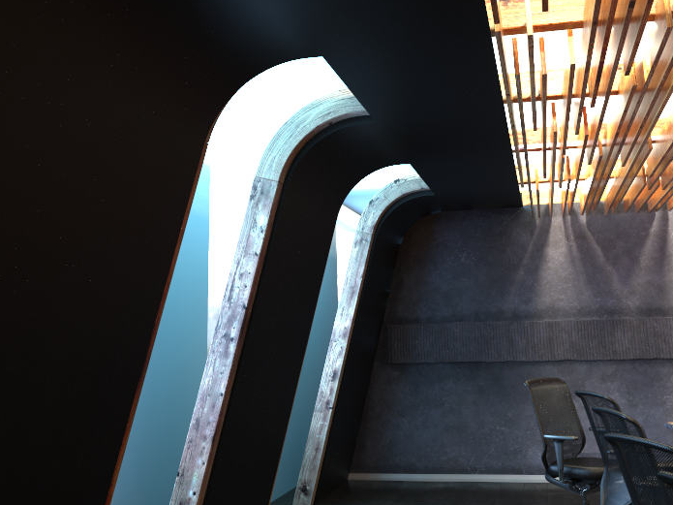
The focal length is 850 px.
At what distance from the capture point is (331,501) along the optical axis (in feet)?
30.2

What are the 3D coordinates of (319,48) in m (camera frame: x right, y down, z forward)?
(-0.09, -1.02, 4.20)

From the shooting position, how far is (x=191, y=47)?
3.77m

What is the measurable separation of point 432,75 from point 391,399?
635cm

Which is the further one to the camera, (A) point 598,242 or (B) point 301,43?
(A) point 598,242

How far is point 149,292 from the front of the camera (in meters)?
4.26

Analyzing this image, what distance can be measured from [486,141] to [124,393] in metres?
3.40

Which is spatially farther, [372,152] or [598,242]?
[598,242]

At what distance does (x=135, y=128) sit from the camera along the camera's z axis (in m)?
3.71

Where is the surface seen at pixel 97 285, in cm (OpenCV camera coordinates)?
(-103, 14, 376)

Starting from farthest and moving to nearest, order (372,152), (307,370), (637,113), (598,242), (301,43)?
(307,370) > (598,242) > (372,152) > (637,113) > (301,43)

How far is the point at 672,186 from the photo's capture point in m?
8.02

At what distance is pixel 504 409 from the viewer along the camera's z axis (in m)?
10.1

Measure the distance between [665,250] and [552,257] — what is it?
50.1 inches

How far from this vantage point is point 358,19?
12.5ft

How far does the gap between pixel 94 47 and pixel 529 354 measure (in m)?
7.81

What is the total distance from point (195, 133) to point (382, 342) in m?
6.57

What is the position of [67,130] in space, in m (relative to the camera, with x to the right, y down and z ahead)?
(-1.03, -0.46, 3.23)

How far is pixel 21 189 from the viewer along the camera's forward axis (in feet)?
10.1

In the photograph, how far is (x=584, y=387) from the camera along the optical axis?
9944 mm

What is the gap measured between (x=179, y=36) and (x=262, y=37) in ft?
1.62

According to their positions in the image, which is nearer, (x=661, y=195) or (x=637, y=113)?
(x=637, y=113)

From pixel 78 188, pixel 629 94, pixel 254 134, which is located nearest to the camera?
pixel 78 188
